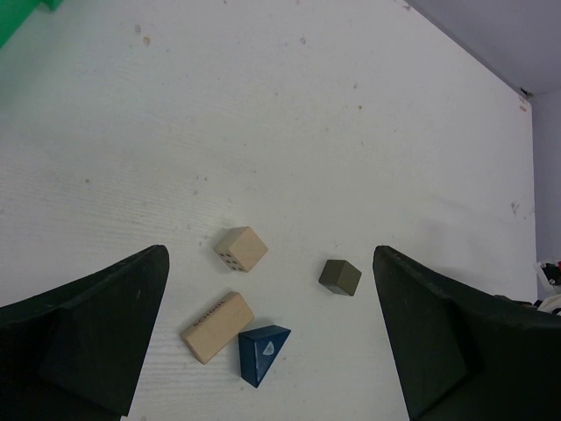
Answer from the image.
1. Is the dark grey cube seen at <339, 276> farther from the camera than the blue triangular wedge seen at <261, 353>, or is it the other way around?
the dark grey cube
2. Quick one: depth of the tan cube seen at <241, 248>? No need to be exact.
roughly 29 cm
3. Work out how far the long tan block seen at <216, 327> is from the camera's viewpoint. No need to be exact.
roughly 29 cm
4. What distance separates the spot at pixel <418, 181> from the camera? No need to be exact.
roughly 50 cm
